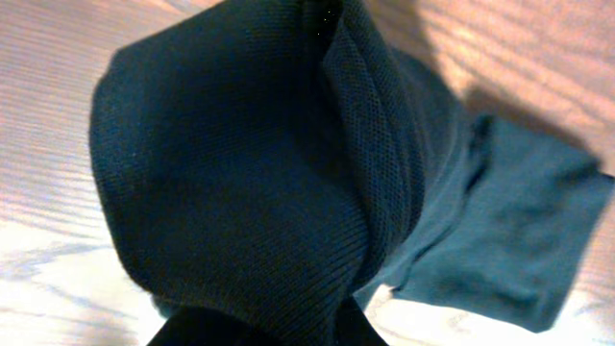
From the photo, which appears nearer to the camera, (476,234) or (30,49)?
(30,49)

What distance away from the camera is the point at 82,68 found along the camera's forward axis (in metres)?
0.208

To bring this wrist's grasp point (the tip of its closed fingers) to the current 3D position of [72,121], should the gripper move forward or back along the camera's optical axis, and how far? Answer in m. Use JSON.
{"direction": "forward", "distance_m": 0.121}

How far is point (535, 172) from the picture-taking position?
0.934 ft

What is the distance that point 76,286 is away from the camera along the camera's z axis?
0.253 m

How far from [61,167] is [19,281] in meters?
0.104

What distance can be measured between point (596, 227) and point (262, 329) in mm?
391

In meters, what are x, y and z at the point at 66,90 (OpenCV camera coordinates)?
(-0.166, -0.056, 0.210)

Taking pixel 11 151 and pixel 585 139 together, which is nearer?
pixel 11 151

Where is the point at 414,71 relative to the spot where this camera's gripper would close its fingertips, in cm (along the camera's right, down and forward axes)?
(8.0, -11.1, 14.1)

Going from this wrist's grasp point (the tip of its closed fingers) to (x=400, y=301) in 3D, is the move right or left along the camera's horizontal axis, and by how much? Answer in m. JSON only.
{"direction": "right", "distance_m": 0.090}

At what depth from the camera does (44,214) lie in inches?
9.16

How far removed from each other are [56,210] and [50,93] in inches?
3.40

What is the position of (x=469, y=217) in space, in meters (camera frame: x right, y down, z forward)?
(0.149, 0.041, 0.290)

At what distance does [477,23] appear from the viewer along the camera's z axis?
0.237 m

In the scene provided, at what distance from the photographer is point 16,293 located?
24.7 cm

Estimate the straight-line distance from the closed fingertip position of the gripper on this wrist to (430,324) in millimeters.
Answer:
285

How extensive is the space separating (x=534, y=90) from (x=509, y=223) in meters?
0.123

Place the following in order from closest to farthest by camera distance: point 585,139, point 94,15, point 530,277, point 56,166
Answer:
point 94,15, point 56,166, point 585,139, point 530,277

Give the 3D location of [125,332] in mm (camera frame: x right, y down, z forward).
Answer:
(-163, 140, 272)

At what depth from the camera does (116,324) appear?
0.882 ft

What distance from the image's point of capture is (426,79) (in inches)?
9.44

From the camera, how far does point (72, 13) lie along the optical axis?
198 millimetres

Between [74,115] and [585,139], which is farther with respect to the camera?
[585,139]

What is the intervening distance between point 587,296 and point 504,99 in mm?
257

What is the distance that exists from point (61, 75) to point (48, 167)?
67 mm

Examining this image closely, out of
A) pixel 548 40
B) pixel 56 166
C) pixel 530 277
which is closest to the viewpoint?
pixel 56 166
